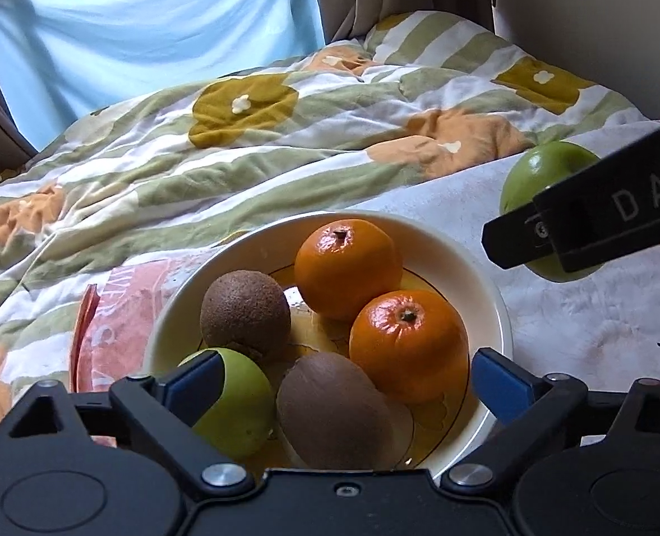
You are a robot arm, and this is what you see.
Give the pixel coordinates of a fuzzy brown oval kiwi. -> (335, 412)
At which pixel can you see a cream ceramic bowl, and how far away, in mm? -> (489, 303), 210 mm
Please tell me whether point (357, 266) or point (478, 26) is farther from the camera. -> point (478, 26)
